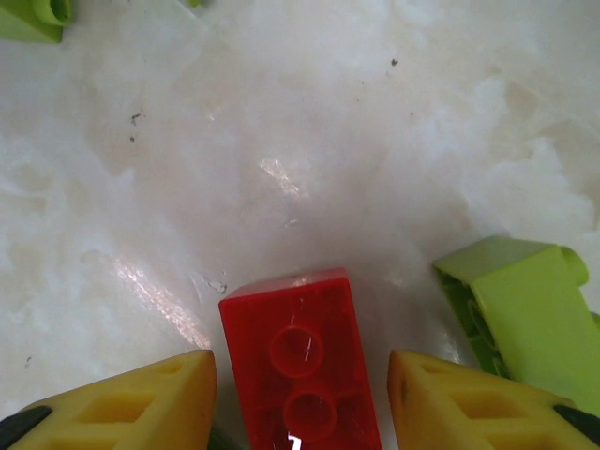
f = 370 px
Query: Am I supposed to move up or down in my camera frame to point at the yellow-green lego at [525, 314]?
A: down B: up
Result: B
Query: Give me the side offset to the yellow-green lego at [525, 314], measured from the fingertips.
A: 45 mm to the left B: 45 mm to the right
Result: B
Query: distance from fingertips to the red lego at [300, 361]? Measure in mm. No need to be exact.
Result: 5 mm
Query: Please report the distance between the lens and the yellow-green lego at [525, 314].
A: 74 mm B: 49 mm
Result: A
